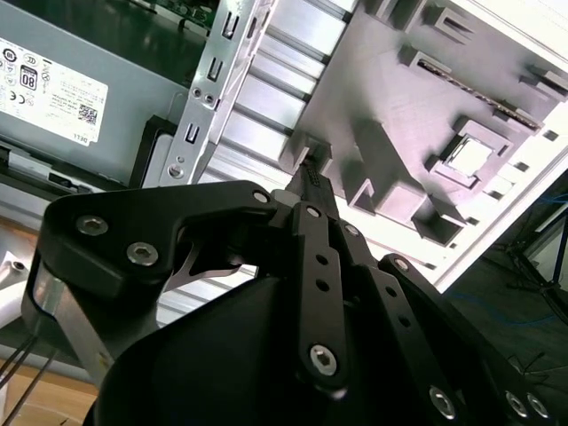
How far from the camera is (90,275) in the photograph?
0.07 meters

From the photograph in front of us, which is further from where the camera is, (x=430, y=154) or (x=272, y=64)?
(x=430, y=154)

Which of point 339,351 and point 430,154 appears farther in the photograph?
point 430,154

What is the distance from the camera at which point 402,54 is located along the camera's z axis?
0.32m

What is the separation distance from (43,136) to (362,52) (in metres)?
0.27

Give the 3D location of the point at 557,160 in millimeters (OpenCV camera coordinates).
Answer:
(299, -54, 378)

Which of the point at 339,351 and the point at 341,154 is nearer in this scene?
the point at 339,351

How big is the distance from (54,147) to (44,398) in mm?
953

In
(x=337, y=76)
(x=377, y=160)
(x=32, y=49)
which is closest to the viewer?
(x=32, y=49)

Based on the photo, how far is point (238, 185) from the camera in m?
0.12

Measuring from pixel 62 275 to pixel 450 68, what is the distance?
1.164 feet

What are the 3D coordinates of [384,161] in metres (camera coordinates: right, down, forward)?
(0.082, -0.040, 0.283)

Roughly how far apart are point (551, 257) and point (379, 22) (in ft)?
4.62

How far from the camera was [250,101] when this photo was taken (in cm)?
35.6

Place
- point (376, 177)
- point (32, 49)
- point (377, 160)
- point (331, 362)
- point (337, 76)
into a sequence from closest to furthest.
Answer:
point (331, 362), point (32, 49), point (376, 177), point (377, 160), point (337, 76)

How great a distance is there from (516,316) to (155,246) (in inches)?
81.07

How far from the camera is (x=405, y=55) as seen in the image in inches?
12.58

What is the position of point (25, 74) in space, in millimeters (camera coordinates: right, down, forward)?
(-144, -76, 194)

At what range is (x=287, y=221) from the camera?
0.12m

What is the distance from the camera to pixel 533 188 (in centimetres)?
39.7

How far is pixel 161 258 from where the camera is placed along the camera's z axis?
0.253 feet

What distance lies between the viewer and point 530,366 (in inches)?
75.21

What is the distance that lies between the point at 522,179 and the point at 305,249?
15.63 inches
